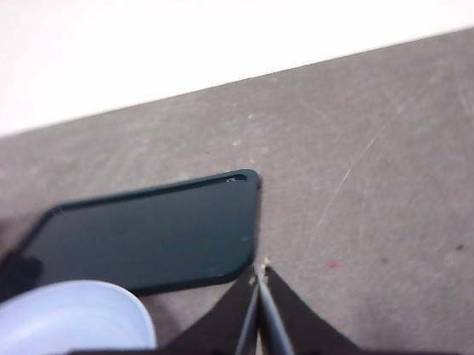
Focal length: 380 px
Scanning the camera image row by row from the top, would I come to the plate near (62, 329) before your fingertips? no
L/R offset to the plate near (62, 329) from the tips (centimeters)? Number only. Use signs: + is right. -15.2
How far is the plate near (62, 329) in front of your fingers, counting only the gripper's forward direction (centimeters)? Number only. 13.7
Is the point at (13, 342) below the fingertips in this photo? yes
